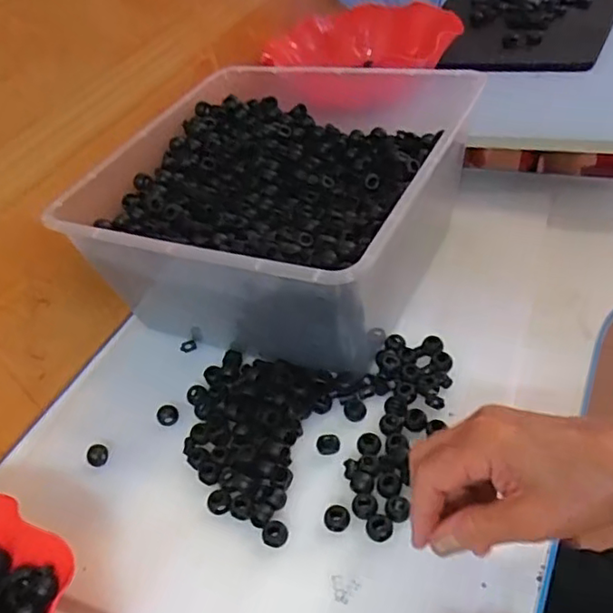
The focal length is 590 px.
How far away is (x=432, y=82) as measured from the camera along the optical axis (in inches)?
23.07

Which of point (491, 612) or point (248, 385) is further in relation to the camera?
point (248, 385)

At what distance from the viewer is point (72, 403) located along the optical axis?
0.53 meters

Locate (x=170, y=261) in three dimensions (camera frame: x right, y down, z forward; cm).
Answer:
(-10.3, -3.3, 44.7)

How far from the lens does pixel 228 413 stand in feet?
1.56

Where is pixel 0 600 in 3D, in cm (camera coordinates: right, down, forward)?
(-19.8, 19.0, 36.7)

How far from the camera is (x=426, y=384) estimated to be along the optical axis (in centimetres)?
46.5

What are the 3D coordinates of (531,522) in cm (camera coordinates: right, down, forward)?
(11.2, 10.8, 28.7)

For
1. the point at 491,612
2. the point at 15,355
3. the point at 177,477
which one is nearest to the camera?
the point at 491,612

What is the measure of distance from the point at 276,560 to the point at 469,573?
126 mm

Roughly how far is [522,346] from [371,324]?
131mm

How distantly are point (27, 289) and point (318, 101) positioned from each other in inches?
15.06

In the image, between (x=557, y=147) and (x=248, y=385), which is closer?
(x=248, y=385)

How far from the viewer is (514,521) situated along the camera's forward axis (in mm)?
291

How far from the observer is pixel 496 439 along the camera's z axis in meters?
0.30

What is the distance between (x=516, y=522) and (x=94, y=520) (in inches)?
11.93

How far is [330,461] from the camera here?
1.422ft

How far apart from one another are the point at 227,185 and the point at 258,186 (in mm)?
32

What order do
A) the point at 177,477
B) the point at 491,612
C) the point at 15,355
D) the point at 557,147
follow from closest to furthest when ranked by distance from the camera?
the point at 491,612, the point at 177,477, the point at 15,355, the point at 557,147

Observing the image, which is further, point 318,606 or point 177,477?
point 177,477

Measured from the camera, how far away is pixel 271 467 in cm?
42.8

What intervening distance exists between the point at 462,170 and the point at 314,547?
1.571 feet

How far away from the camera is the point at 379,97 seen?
63.6cm
